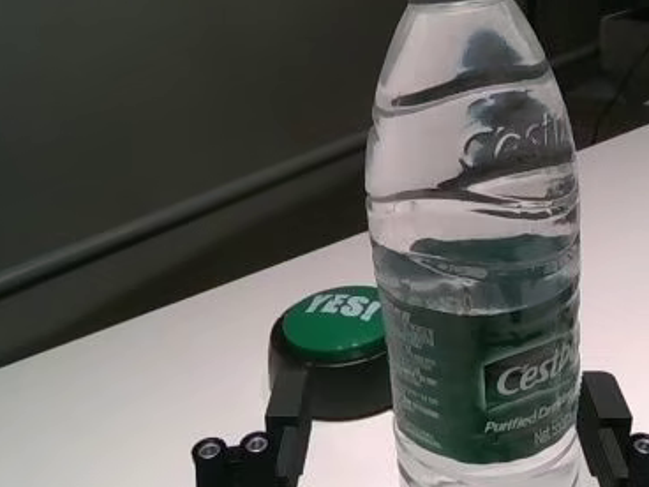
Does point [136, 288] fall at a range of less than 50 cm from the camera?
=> nope
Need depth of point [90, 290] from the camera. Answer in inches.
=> 38.4
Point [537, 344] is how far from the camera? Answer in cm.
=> 20.2
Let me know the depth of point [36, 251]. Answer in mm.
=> 928
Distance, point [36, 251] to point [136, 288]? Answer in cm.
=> 14.4
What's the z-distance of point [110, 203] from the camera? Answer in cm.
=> 96.7
